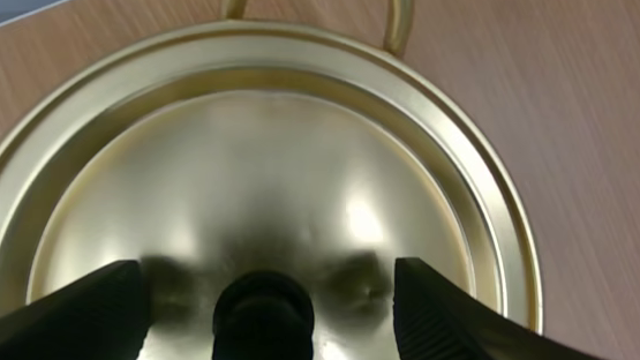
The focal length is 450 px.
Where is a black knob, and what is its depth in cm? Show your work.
Position in the image: (264, 315)
Opposite edges: (215, 338), (310, 338)
Apparent size = 310 - 215 = 95 px
Real size ≈ 2.3 cm
Distance = focal length * real size / apparent size = 450 * 2.3 / 95 = 10.9 cm
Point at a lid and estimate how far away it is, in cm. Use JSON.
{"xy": [225, 150], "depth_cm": 13.8}
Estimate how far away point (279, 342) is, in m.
0.105
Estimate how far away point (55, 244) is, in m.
0.133
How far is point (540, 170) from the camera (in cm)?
21.2
